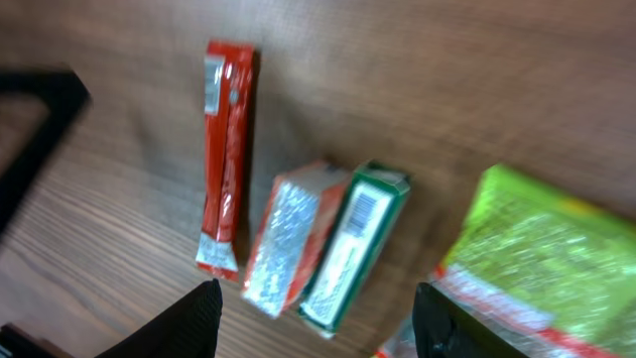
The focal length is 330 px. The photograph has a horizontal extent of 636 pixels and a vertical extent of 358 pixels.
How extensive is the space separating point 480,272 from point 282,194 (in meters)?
0.099

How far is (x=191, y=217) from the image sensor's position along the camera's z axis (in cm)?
23.8

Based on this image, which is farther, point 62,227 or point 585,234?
point 62,227

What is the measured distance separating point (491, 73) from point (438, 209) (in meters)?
0.071

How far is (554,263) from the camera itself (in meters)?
0.143

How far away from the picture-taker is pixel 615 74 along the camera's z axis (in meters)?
0.136

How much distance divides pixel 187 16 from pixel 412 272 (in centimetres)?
20.4

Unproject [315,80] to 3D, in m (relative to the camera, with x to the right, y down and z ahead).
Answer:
(-0.001, -0.055, 0.180)

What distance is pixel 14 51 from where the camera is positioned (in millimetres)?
259

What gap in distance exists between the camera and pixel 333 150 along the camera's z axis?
0.615 feet

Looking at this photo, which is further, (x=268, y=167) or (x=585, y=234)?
(x=268, y=167)

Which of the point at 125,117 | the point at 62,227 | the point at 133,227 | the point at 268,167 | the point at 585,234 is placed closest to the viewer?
the point at 585,234

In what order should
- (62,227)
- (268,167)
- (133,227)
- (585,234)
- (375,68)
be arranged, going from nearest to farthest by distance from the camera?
(585,234), (375,68), (268,167), (133,227), (62,227)

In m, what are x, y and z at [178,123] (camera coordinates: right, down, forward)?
(-0.094, -0.038, 0.220)

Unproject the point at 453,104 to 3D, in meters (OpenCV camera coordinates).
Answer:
(0.066, -0.037, 0.160)

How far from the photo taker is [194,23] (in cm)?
19.8

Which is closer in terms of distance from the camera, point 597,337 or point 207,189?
point 597,337

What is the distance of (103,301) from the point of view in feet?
0.993

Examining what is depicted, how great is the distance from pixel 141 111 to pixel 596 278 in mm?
276

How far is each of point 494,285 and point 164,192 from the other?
0.219 m

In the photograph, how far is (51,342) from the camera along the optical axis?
0.355 m

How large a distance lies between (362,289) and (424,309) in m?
0.125

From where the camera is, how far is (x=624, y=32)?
13.2 cm
